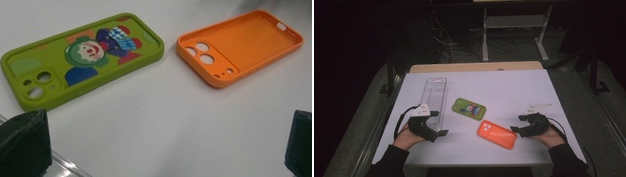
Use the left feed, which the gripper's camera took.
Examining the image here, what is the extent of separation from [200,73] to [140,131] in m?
0.09

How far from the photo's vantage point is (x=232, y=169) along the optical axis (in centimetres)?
19.2

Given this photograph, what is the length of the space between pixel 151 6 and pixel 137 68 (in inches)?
4.70

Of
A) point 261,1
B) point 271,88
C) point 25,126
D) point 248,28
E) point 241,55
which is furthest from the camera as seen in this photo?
point 261,1

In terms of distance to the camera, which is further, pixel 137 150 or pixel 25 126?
pixel 137 150

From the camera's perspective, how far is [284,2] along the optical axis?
376 mm

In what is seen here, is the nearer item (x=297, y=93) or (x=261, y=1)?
(x=297, y=93)

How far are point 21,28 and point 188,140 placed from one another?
0.22 meters

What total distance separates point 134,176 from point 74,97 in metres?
0.09

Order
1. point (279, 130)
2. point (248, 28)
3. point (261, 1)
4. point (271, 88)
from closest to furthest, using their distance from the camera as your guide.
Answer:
point (279, 130) → point (271, 88) → point (248, 28) → point (261, 1)

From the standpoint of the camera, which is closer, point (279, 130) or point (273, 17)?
point (279, 130)

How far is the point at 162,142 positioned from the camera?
199 millimetres

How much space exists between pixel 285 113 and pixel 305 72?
0.07 meters

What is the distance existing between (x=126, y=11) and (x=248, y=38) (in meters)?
0.15

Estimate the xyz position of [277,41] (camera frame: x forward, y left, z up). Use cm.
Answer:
(30.7, -15.0, 5.8)

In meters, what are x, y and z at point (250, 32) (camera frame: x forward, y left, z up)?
(0.311, -0.117, 0.070)

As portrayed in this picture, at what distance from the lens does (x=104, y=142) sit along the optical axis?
19.2 centimetres

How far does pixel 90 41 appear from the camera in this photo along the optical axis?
25.1 centimetres

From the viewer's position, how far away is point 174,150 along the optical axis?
196mm

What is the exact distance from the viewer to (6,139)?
0.06 m

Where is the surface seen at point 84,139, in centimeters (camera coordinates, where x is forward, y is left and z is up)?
(19.2, 5.8, -4.1)

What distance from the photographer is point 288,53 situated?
292 mm

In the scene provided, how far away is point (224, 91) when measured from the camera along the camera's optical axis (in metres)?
0.24
